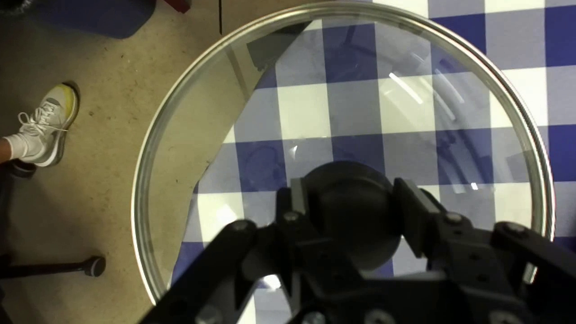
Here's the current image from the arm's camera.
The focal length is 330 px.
* **estimated depth of the spot at pixel 303,153 (inches):** 11
* **the spot at pixel 71,298 depth (from camera) (inches):** 50
* **distance to the spot at pixel 109,301 minus distance to the spot at pixel 408,243 (inches):** 43
* **range the spot at pixel 471,14 to the spot at pixel 109,301 (inches):** 56
* **the spot at pixel 84,71 distance to camera (inches):** 45
* **the spot at pixel 471,14 depth (from camera) (inches):** 10
